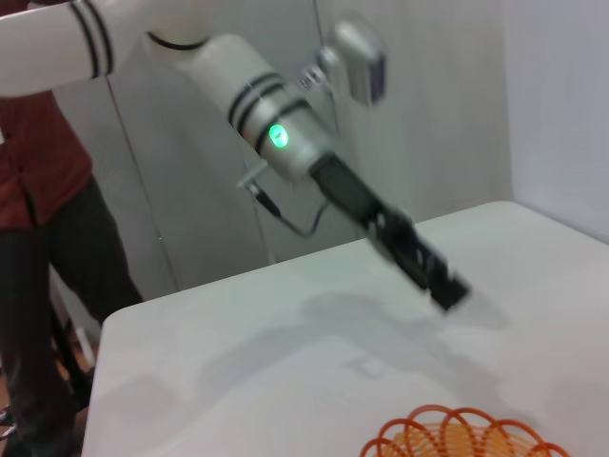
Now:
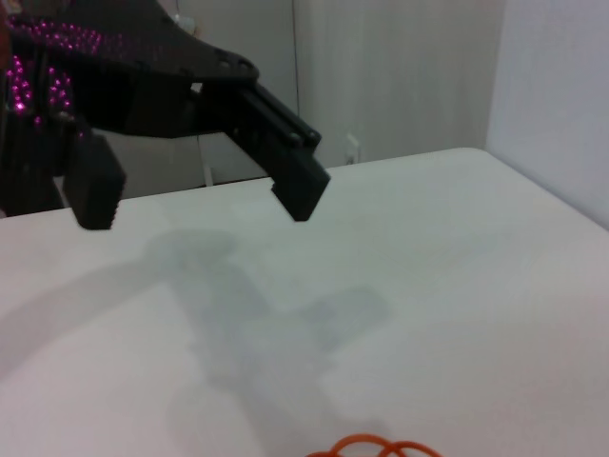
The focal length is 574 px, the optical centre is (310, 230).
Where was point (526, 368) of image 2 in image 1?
[556, 364]
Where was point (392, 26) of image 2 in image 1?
[422, 108]
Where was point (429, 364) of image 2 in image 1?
[476, 369]
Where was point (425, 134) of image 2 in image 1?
[466, 196]
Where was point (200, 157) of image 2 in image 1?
[266, 246]
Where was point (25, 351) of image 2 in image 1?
[163, 394]
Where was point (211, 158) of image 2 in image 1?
[276, 245]
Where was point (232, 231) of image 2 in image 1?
[306, 291]
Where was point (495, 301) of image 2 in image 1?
[528, 318]
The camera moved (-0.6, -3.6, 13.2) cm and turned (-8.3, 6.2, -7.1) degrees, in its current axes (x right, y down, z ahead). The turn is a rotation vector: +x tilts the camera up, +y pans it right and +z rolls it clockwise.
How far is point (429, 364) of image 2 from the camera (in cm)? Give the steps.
Same point in image 1: (476, 369)
Lens distortion: small
With the camera's turn undone = (476, 369) rotated by (8.3, -6.2, 7.1) degrees = (395, 296)
Shift in y = 296 - 364 = -68 px
Pixels from centre = 296 - 230 = 66 px
Depth = (focal length * move down - pixels from centre * move ahead) / shift = (574 * (-3.6) - 66 * 13.2) / (-68) = (-2066.4 - 871.2) / (-68) = -2937.6 / (-68) = 43.2 cm
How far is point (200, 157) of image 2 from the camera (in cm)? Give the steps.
Same point in image 1: (266, 246)
Lens distortion: small
With the camera's turn undone = (266, 246) rotated by (8.3, -6.2, 7.1) degrees = (206, 153)
Shift in x = 206 - 200 = 6 px, too small to triangulate
Estimated depth ≈ 191.5 cm
